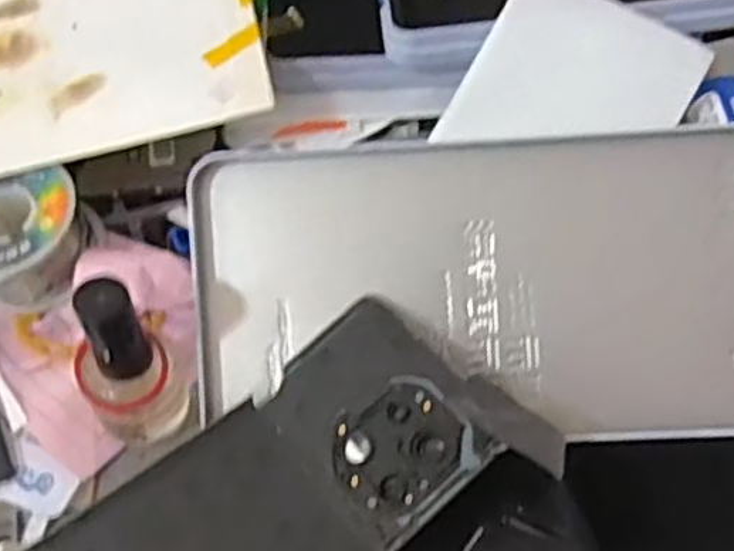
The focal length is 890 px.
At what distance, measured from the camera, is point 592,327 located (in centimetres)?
29.9

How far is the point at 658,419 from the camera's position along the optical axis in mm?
293

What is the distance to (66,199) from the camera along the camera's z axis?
0.337 m

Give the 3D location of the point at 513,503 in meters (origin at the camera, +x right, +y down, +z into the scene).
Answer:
(0.046, 0.072, 0.272)

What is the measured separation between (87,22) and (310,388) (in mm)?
200

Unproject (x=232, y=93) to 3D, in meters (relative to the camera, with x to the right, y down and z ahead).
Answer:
(-0.052, -0.070, 0.350)

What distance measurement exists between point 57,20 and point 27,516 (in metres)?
0.210

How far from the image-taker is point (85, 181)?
0.375 m

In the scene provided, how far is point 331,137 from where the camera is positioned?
0.376 meters

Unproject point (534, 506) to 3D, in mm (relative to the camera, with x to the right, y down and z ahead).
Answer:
(52, 72, 270)

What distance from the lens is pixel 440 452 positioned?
26.9cm

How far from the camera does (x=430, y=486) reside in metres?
0.265

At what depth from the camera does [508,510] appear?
271 millimetres

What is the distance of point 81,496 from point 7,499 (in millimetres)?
27

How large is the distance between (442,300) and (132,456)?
123 millimetres

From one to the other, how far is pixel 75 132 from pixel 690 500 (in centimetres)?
25.9

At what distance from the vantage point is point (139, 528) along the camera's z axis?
0.267 m

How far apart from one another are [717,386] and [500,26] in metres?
0.162
